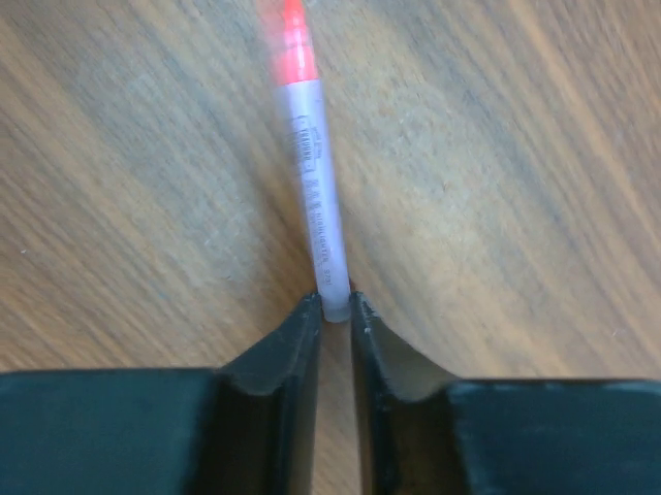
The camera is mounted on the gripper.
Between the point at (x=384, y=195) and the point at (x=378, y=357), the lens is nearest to the point at (x=378, y=357).
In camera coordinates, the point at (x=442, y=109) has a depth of 13.6cm.
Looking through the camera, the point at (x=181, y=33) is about 12.4cm away.
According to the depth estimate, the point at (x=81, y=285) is 14.4cm from the camera.
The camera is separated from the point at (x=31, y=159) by 13.1cm.
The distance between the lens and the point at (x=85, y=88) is 12.6cm.
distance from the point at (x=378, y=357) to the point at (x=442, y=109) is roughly 9.0cm
